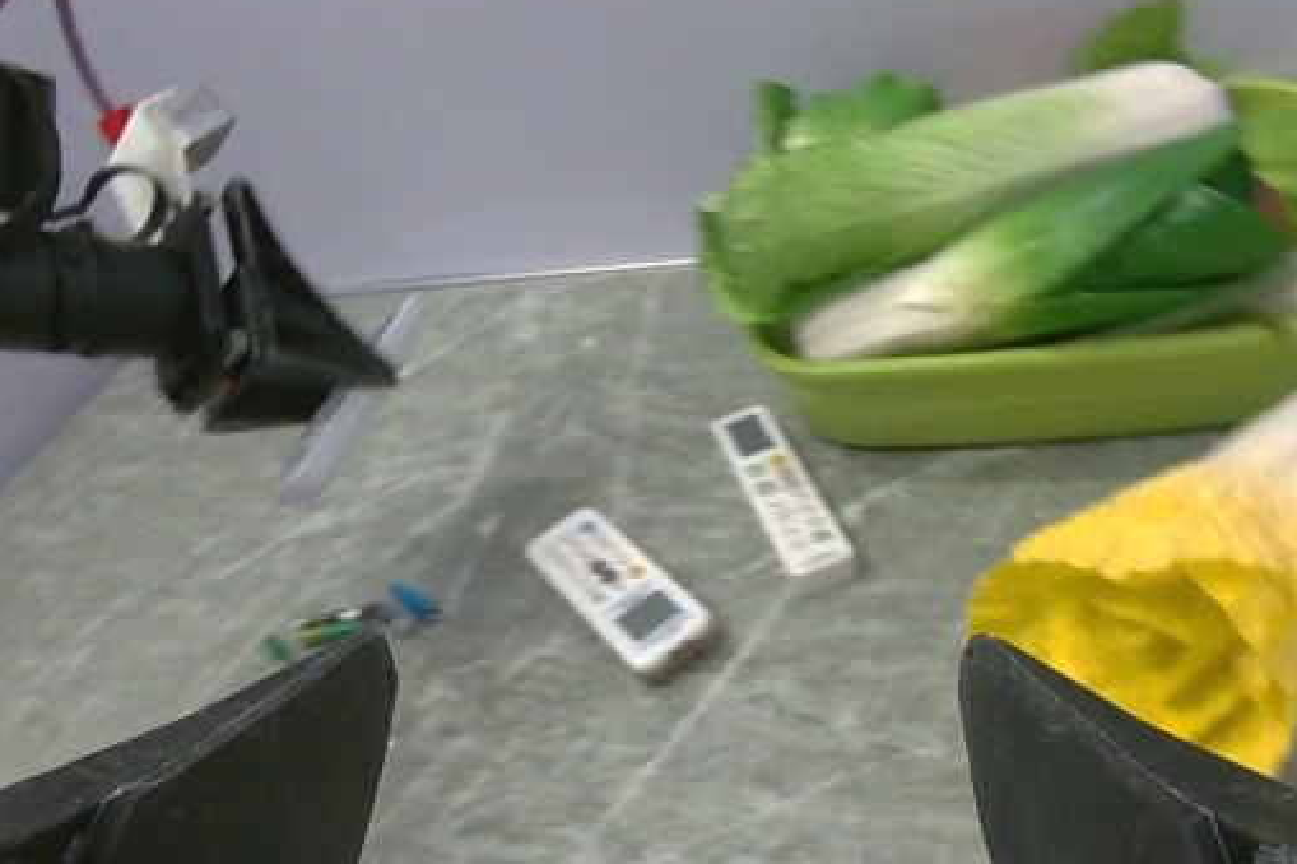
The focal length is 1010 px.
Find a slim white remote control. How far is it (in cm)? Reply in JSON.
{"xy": [645, 615], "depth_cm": 52.5}
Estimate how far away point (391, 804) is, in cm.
50.9
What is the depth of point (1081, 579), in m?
0.407
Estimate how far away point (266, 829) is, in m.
0.108
